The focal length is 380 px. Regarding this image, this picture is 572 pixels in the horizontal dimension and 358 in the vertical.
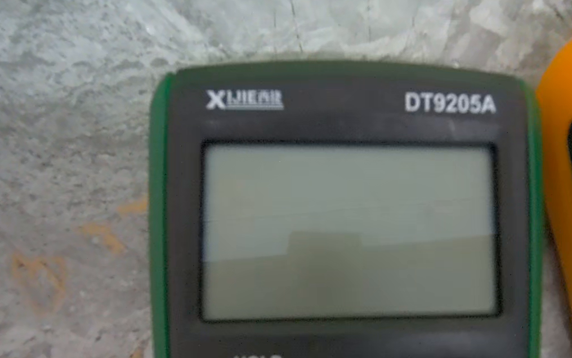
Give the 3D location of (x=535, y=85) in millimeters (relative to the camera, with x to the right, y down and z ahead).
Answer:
(70, -25, 100)

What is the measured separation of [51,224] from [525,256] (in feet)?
0.367

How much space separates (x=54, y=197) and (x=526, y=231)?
112 mm

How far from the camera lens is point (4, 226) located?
0.355 feet

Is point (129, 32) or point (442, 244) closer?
point (442, 244)

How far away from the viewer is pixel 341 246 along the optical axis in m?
0.070

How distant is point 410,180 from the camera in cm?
7.1

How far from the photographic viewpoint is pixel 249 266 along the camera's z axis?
7.2 cm

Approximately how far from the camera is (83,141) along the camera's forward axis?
0.110 m

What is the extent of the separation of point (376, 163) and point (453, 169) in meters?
0.015

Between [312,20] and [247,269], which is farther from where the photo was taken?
[312,20]

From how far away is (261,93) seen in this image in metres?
0.077

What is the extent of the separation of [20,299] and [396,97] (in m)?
0.102

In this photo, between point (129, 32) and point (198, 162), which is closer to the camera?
point (198, 162)

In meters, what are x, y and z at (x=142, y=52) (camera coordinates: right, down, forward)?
(-0.036, -0.030, 0.113)

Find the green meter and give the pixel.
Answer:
(349, 235)

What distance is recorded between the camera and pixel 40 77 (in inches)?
4.50

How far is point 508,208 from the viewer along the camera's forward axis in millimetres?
67
